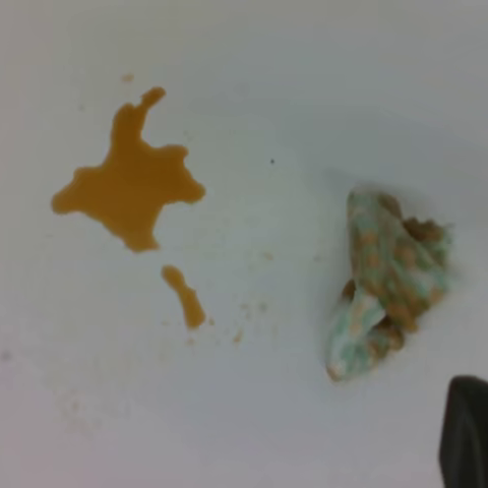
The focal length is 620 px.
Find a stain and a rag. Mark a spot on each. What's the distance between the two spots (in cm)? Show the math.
Stain: at (131, 183), depth ≈ 43.2 cm
Rag: at (385, 280), depth ≈ 36.5 cm
Difference across the image ≈ 17.4 cm
Depth difference = 43.2 − 36.5 = 6.7 cm
Distance = √(difference across the image² + depth difference²) = √(17.4² + 6.7²) = 18.6 cm
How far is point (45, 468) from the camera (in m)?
0.367
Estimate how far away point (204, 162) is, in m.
0.438
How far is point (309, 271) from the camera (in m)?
0.405
